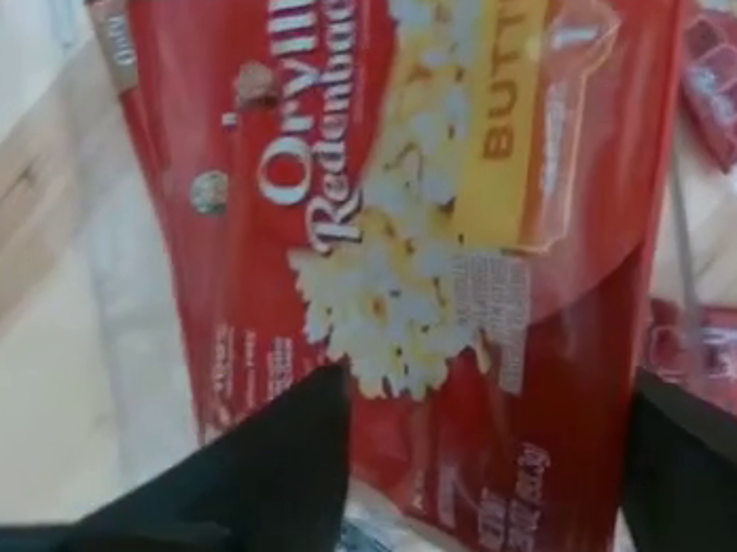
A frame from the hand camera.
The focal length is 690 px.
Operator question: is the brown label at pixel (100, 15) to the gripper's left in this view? yes
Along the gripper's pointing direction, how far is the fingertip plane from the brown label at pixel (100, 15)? 13.5 centimetres
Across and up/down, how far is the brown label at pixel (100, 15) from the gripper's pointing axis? 11.1 centimetres to the left and 5.7 centimetres up
